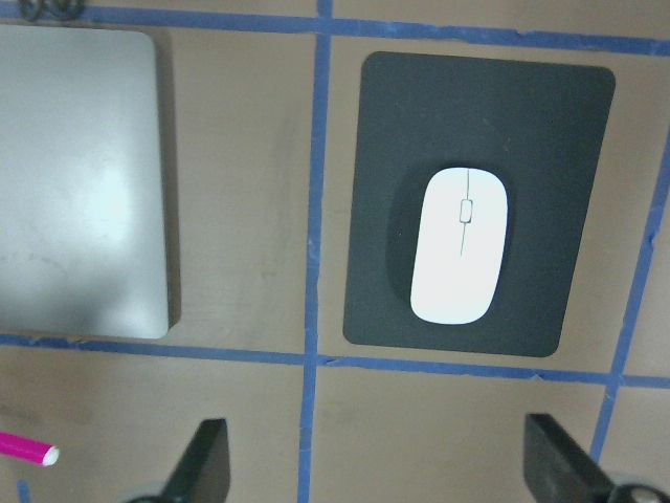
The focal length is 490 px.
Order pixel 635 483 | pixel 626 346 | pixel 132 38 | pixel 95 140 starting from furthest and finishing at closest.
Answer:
1. pixel 635 483
2. pixel 626 346
3. pixel 95 140
4. pixel 132 38

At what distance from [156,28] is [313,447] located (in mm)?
333

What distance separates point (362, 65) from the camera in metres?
0.314

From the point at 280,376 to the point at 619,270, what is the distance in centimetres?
26.6

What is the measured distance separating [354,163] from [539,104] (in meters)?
0.127

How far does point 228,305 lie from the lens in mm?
367

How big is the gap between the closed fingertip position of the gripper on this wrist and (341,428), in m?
0.252

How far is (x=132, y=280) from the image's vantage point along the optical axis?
354mm

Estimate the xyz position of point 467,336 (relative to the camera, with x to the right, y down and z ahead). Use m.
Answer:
(0.099, 0.065, 0.371)

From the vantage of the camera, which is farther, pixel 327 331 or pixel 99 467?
pixel 99 467

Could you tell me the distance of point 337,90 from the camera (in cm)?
32.0

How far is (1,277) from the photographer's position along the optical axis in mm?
356

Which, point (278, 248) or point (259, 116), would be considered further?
point (278, 248)

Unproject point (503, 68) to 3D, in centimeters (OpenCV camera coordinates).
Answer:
(10.7, -11.8, 31.3)

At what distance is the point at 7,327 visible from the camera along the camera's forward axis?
378 millimetres

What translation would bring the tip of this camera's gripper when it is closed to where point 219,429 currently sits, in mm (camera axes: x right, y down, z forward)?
(-45, -8, -23)

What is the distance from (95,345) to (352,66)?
0.933ft

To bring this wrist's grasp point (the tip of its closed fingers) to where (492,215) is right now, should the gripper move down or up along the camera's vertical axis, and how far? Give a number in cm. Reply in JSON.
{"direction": "up", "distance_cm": 8.2}

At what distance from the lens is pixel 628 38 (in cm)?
30.6

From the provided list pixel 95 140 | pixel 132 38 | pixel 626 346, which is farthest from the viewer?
pixel 626 346

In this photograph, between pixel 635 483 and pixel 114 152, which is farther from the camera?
pixel 635 483

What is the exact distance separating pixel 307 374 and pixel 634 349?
9.93 inches

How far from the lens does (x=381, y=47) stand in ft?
1.023

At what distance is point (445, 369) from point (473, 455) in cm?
8.5

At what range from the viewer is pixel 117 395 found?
393 millimetres

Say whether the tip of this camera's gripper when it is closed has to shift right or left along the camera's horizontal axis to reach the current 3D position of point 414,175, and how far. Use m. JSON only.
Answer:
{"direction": "right", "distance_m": 0.041}

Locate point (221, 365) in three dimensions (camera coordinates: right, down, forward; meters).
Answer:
(-0.091, 0.089, 0.382)
